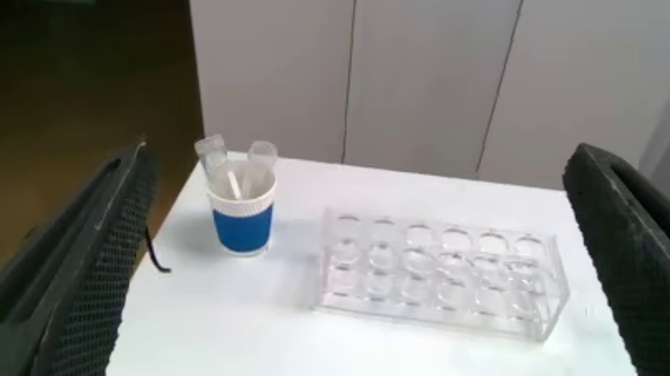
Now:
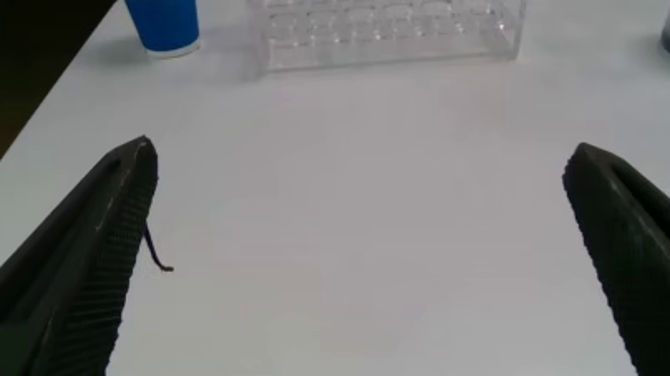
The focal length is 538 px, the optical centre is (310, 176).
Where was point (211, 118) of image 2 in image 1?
[266, 351]
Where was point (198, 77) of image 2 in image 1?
[261, 290]
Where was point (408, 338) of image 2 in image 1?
out of view
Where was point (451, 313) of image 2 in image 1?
out of view
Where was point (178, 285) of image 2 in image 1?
out of view
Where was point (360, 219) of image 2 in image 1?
out of view
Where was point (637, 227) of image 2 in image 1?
on the gripper
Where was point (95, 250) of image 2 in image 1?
on the gripper
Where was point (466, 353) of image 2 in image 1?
out of view
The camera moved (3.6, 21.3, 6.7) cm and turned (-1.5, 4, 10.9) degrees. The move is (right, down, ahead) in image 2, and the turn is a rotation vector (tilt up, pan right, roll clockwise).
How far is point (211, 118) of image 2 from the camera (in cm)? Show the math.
Match in image 1: (266, 351)
Lens distortion: small
Corrected for the turn = (266, 351) rotated by (1.5, -4, -10.9) degrees = (261, 345)
Parallax in y = 345 − 118 = 227 px
Pixels from centre = 345 − 176 = 169 px
Depth = (focal length × move down − pixels from centre × move ahead) / parallax = (538 × 21.3 − 169 × 6.7) / 227 = (11459.4 − 1132.3) / 227 = 10327.1 / 227 = 45.5 cm
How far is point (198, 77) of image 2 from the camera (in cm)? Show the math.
Match in image 1: (261, 290)
Lens distortion: small
Corrected for the turn = (261, 290) rotated by (1.5, -4, -10.9) degrees = (245, 287)
Parallax in y = 287 − 77 = 210 px
Pixels from centre = 287 − 176 = 111 px
Depth = (focal length × move down − pixels from centre × move ahead) / parallax = (538 × 21.3 − 111 × 6.7) / 210 = (11459.4 − 743.7) / 210 = 10715.7 / 210 = 51.0 cm
